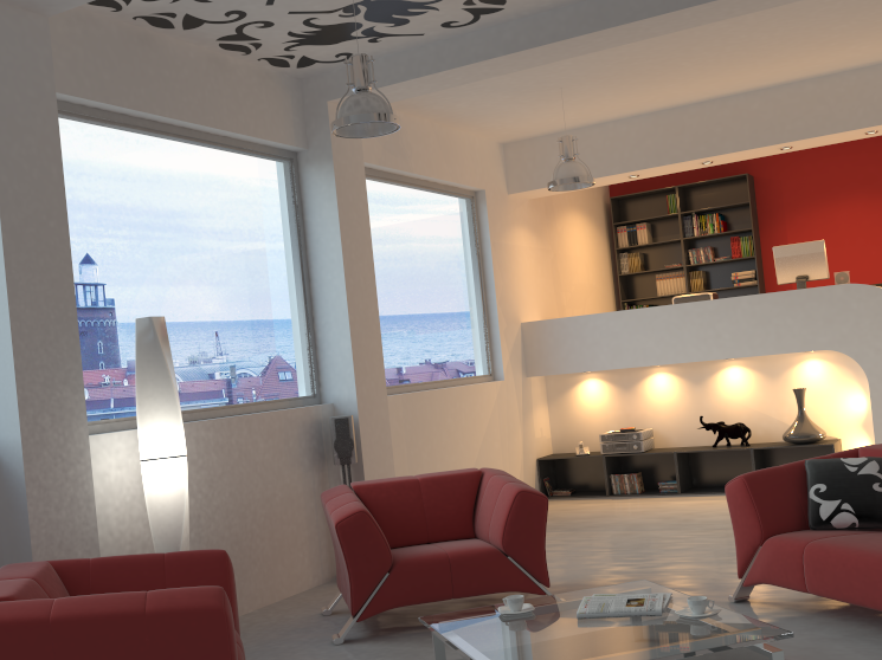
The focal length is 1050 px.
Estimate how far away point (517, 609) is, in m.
4.452
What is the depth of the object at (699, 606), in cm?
414.1
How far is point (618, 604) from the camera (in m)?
4.346
